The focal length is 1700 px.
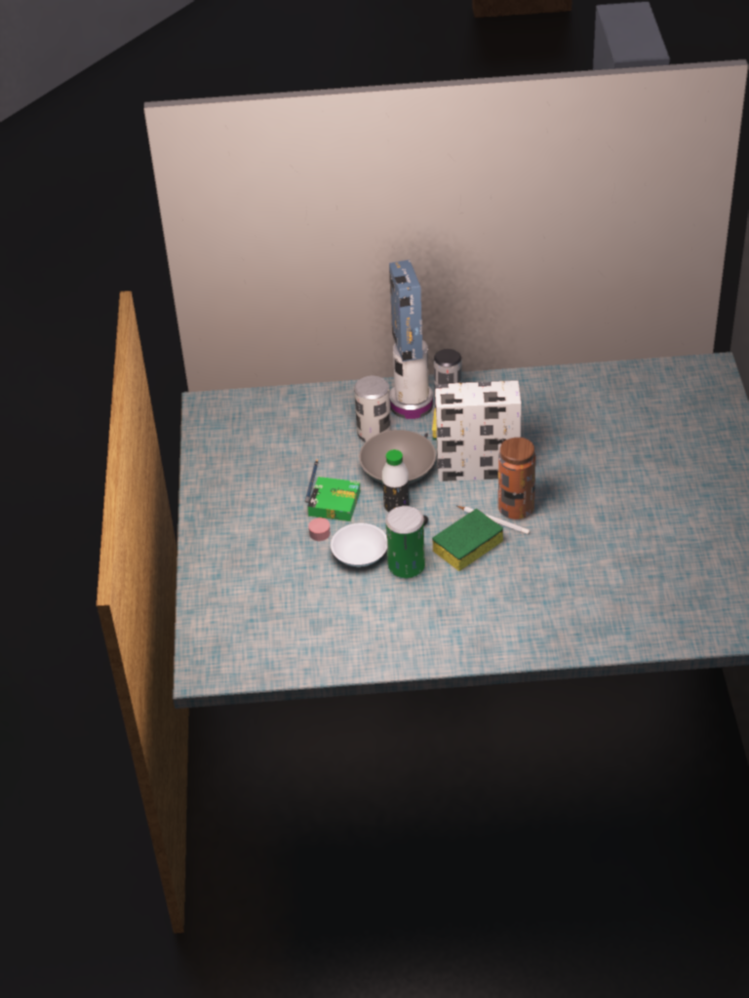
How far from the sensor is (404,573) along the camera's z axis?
2.99m

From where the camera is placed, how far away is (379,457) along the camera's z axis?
126.69 inches

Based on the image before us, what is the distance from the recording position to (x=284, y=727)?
12.011 feet

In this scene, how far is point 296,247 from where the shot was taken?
3.42m

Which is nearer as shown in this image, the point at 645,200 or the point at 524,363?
the point at 645,200

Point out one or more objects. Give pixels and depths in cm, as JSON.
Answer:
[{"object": "box", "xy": [334, 499], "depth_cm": 311.6}, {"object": "pencil", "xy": [500, 521], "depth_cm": 308.3}]

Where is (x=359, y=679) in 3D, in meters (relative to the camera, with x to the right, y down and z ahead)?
(-0.025, 0.302, 2.842)

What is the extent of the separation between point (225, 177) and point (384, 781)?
1.28 m

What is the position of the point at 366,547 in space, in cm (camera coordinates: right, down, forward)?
(-1.5, 8.7, 305.7)

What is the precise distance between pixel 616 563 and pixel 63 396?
1973 millimetres

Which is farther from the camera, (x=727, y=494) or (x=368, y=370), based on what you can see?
(x=368, y=370)

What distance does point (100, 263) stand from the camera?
490.3 cm

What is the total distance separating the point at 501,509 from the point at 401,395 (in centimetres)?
33.5

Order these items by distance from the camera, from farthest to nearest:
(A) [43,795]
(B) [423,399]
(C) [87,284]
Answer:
1. (C) [87,284]
2. (A) [43,795]
3. (B) [423,399]

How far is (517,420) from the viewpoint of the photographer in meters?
3.07

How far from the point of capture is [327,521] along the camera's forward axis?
3.08 meters

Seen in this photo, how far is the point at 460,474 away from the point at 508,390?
0.20 meters

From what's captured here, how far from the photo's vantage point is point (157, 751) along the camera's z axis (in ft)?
10.20
